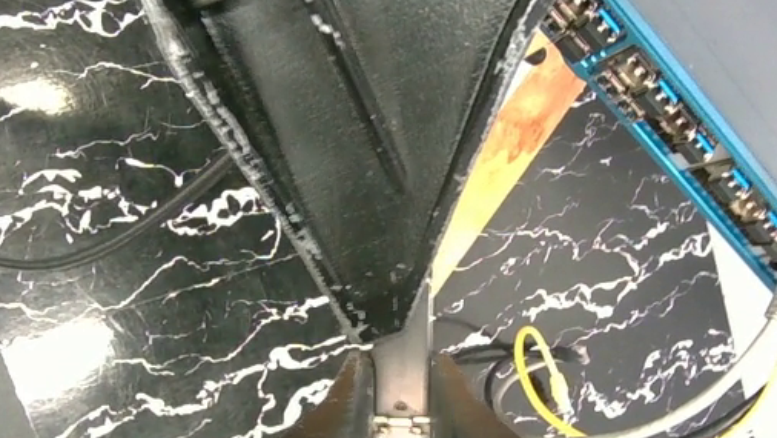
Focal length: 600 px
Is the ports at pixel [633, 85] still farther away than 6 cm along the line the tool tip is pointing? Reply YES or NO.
YES.
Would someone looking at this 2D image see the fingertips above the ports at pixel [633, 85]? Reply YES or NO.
NO.
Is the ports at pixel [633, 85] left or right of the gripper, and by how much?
10 cm to the right, roughly.
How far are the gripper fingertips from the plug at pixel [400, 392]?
Estimated at 1 cm.
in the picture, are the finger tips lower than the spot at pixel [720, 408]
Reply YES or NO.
NO.
